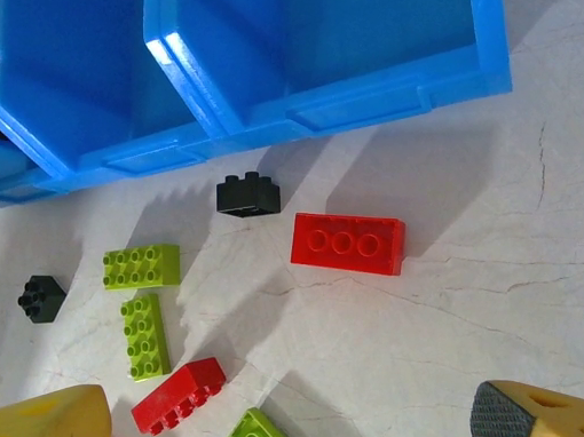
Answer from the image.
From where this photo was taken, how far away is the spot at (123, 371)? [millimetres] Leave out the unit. 362
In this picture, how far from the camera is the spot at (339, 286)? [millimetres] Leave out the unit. 283
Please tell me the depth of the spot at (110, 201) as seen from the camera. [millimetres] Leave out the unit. 394
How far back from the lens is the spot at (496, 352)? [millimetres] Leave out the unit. 237
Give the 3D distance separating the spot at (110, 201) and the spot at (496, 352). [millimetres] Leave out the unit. 323
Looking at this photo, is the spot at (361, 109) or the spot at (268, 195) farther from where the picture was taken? spot at (268, 195)
